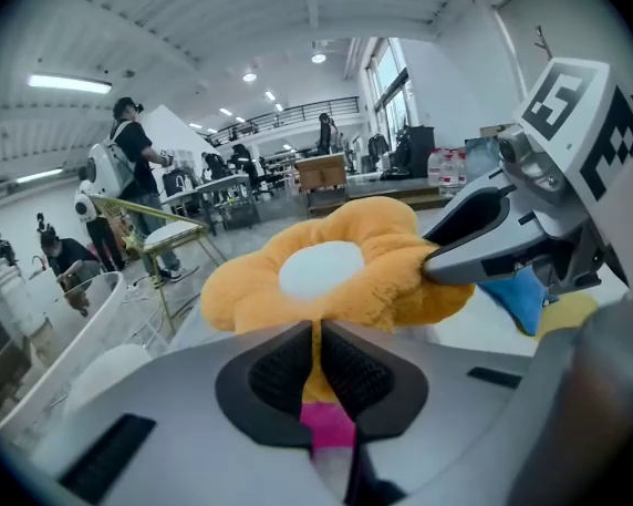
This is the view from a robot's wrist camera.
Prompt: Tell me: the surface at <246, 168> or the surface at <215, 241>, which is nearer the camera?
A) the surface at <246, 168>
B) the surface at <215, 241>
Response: B

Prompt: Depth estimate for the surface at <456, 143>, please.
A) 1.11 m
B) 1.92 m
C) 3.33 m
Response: B

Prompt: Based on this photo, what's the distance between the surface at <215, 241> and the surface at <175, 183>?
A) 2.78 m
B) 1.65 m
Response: B

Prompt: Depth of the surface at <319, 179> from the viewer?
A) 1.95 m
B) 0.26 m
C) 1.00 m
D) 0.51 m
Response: A

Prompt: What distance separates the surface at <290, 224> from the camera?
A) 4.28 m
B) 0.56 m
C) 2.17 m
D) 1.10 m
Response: C

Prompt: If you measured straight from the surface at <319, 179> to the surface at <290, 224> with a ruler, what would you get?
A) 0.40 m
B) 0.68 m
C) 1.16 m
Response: B

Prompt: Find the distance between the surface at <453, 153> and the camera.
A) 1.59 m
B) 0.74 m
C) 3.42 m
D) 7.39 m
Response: A

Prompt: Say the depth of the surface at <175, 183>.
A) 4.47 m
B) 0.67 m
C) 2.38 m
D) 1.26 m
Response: C

